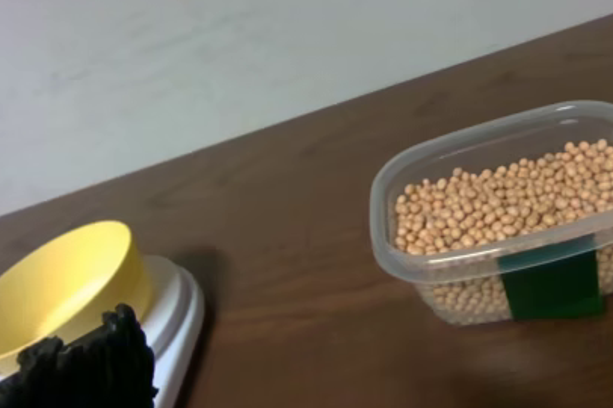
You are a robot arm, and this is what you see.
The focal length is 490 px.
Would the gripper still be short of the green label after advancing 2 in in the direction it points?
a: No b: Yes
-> b
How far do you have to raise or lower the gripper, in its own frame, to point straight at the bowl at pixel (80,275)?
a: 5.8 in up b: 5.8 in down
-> b
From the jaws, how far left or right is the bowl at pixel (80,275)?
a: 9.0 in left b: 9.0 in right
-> a
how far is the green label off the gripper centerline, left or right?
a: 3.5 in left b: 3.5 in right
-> b
